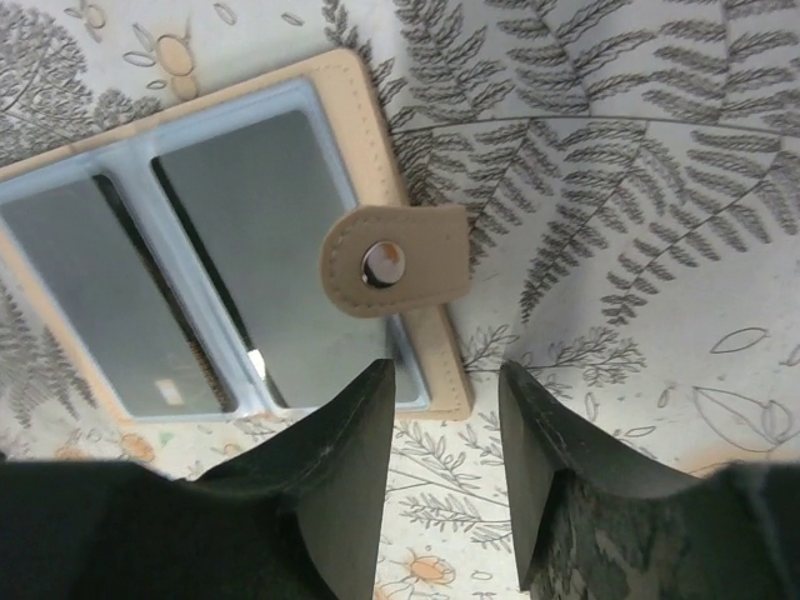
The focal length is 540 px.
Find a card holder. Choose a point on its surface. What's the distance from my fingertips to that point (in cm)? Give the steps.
Where the fingertips would meet: at (445, 372), depth ~ 14.9 cm
Card holder: at (228, 261), depth ~ 15.5 cm
Ahead = object depth - fingertip depth = 15.5 - 14.9 = 0.6 cm
Right of the fingertips ~ -6.3 cm
Down from the fingertips ~ -3.1 cm
Distance = sqrt(ahead**2 + right**2 + down**2) = sqrt(0.6**2 + (-6.3)**2 + (-3.1)**2) = 7.0 cm
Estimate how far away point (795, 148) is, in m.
0.10
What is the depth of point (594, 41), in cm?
10.6
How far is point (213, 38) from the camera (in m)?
0.13
